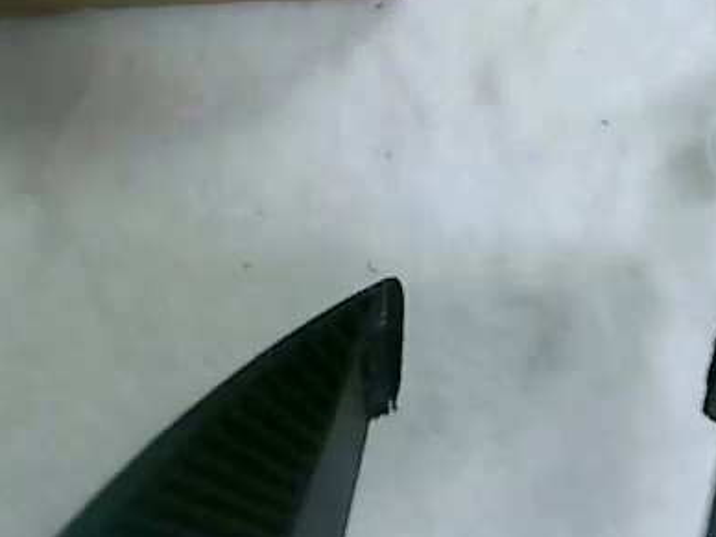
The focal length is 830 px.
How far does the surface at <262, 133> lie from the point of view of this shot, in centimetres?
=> Maybe 16.3 cm.
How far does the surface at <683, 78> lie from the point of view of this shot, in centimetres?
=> Maybe 15.6 cm.
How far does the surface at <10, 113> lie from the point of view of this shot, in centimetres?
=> Maybe 16.7 cm.
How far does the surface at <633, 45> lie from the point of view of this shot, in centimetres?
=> Maybe 15.8 cm.
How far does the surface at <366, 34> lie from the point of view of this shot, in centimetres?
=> Maybe 16.1 cm.
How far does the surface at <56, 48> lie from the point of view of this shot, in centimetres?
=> Maybe 16.5 cm.
